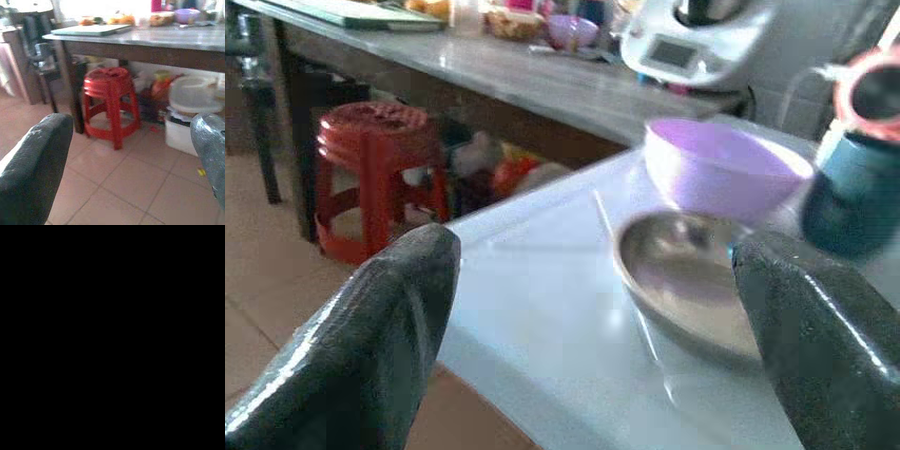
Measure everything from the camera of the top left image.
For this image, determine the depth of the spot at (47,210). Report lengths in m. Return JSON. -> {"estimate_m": 0.073}
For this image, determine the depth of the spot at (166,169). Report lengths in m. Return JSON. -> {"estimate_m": 1.062}
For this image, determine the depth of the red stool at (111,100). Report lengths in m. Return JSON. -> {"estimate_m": 1.086}
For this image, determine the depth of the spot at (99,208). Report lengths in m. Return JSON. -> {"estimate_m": 0.925}
